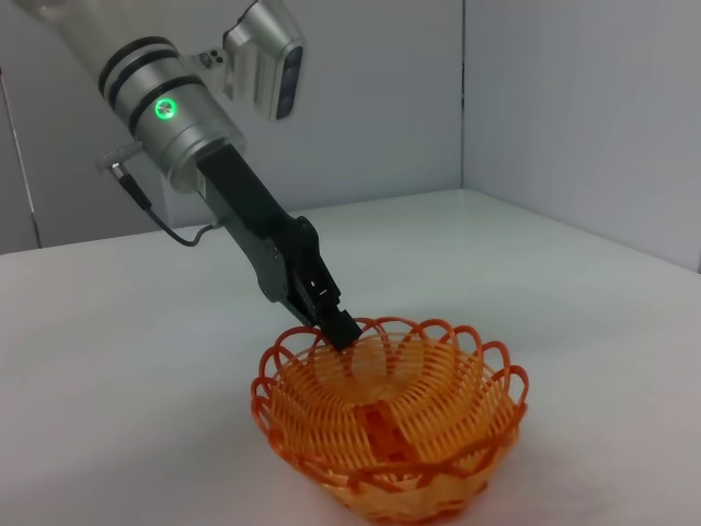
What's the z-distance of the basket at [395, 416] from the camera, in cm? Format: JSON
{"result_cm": 36.2}

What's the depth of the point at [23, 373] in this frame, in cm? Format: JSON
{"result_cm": 45.0}

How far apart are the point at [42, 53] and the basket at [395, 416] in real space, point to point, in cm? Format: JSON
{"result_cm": 92.4}

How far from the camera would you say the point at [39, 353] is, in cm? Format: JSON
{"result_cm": 47.9}

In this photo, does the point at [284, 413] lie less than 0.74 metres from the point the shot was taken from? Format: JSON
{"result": true}

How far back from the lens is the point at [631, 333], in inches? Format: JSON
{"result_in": 18.3}

